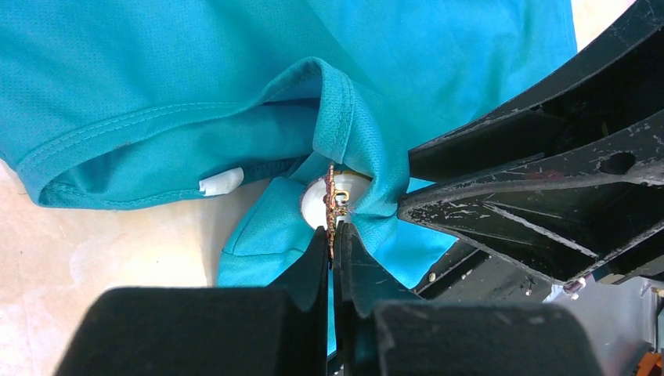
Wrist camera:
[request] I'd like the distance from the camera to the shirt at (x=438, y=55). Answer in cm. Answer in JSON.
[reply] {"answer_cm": 29}
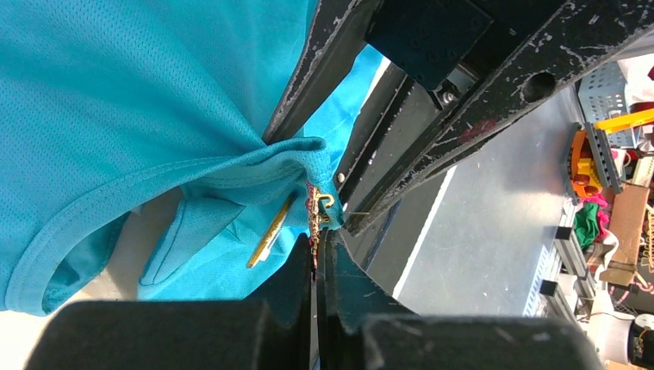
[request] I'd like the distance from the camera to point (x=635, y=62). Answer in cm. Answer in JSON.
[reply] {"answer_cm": 75}
